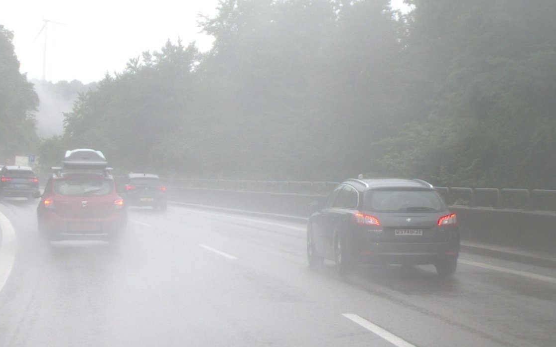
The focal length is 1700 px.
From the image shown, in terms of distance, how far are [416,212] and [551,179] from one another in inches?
1280

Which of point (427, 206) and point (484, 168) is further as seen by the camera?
point (484, 168)

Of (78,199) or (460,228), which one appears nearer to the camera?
(460,228)

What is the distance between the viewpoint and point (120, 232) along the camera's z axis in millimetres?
31950

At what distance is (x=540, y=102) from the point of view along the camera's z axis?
5567 cm

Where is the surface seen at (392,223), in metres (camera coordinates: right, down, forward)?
(1.62, 0.70, 24.11)

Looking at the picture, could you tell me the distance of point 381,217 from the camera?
24.1m

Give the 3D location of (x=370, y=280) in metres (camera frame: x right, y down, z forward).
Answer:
(1.31, 1.50, 24.12)

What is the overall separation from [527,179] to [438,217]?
1278 inches

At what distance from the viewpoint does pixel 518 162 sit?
56364 mm

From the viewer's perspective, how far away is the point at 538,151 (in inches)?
2236

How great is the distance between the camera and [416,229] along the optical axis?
23854 millimetres

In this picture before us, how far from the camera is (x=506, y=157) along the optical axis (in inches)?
2285

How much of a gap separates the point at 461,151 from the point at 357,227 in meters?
35.2

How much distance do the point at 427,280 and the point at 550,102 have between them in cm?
3680

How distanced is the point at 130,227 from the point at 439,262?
9301 millimetres

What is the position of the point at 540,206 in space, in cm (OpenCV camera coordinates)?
(845, 107, 5534)

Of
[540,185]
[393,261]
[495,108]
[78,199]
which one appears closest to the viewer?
[393,261]

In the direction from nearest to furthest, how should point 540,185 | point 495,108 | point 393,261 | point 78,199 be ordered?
point 393,261 → point 78,199 → point 540,185 → point 495,108

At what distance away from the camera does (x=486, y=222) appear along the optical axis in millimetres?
24139

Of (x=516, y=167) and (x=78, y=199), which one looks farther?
(x=516, y=167)

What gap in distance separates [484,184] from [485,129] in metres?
1.90

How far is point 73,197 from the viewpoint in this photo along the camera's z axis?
31.9 m
